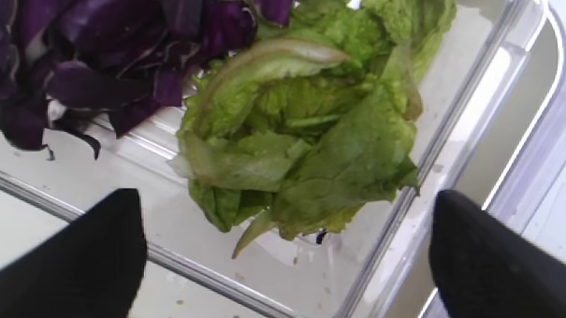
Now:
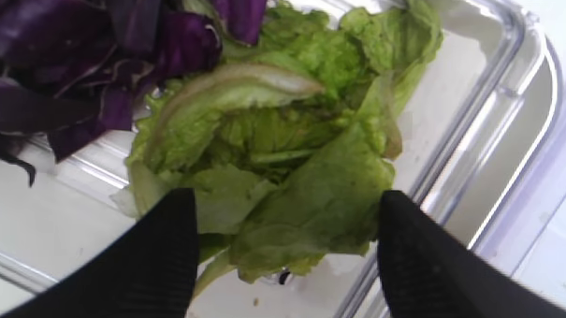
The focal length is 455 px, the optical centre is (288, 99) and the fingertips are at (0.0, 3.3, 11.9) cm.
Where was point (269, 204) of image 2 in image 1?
[305, 163]
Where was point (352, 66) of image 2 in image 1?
[374, 41]
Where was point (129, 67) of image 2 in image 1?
[178, 49]
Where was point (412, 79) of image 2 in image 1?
[429, 49]
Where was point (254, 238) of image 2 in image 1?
[293, 193]
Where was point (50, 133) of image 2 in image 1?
[112, 111]
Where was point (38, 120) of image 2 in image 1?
[103, 97]
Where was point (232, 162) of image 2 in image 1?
[270, 129]
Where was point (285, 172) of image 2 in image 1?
[318, 134]
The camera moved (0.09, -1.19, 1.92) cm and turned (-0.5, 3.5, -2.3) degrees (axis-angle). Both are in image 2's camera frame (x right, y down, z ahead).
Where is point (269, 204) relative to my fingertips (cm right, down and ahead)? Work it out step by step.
In image 1: (305, 163)
Lens distortion: small
Corrected for the turn = (305, 163) rotated by (0.5, -3.5, 2.3) degrees = (275, 159)
Shift in y = 159 - 204 = -45 px
Pixels from centre = 159 - 99 = 60 px
Depth = (focal length * move down - pixels from centre * move ahead) / shift = (455 * (-1.19) - 60 * 1.92) / (-45) = (-541.45 - 115.2) / (-45) = -656.65 / (-45) = 14.6 cm
Right of the camera = (x - centre x) * depth / focal length = (269 - 288) * 14.6 / 455 = -0.6 cm
Down from the camera = (y - centre y) * depth / focal length = (204 - 99) * 14.6 / 455 = 3.4 cm
Offset = (right, down, depth) - fingertips = (-0.6, 3.4, 14.6) - (0.0, 3.3, 11.9) = (-0.6, 0.1, 2.7) cm
If I closed now, would that point be between the fingertips? no
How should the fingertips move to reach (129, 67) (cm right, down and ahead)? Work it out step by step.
In image 1: (178, 49)
Lens distortion: small
Corrected for the turn = (178, 49) rotated by (0.5, -3.5, 2.3) degrees = (150, 39)
Shift in y = 39 - 67 = -28 px
Pixels from centre = 39 - 99 = -60 px
Depth = (focal length * move down - pixels from centre * move ahead) / shift = (455 * (-1.19) - (-60) * 1.92) / (-28) = (-541.45 - (-115.2)) / (-28) = -426.25 / (-28) = 15.2 cm
Right of the camera = (x - centre x) * depth / focal length = (129 - 288) * 15.2 / 455 = -5.3 cm
Down from the camera = (y - centre y) * depth / focal length = (67 - 99) * 15.2 / 455 = -1.1 cm
Offset = (right, down, depth) - fingertips = (-5.3, -1.1, 15.2) - (0.0, 3.3, 11.9) = (-5.3, -4.4, 3.3) cm
If I closed now, would that point be between the fingertips? no
